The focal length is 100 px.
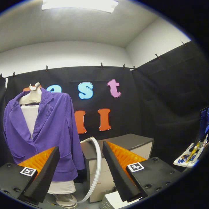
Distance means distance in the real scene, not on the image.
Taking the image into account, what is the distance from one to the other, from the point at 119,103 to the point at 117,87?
25.7 cm

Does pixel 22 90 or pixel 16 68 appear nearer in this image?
pixel 22 90

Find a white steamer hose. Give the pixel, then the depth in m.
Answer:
[98,162], 0.405 m

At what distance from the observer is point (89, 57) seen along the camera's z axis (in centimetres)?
184.4

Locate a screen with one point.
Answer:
[205, 123]

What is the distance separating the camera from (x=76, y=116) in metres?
1.053

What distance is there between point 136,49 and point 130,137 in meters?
2.352

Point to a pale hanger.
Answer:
(31, 97)

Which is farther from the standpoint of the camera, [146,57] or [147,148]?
[146,57]

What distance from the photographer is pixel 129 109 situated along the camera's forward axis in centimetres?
130.4

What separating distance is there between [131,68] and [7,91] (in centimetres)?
206.5

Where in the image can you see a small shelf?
(191, 156)

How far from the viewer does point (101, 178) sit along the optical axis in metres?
0.455

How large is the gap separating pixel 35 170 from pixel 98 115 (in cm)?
110.2

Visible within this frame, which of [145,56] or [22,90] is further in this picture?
[145,56]

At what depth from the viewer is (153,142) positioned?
2.227 ft

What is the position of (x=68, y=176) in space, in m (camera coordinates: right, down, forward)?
(-0.152, 0.430, 0.329)

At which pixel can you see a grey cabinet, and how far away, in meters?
(133,141), 0.698 meters

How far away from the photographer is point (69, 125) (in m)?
0.430

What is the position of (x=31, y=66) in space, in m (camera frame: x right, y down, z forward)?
(-1.385, -0.920, 1.340)

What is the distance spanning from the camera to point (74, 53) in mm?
1743

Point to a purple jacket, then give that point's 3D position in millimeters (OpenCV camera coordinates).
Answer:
(50, 130), at (-254, 147, 386)

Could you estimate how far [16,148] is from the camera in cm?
28.2
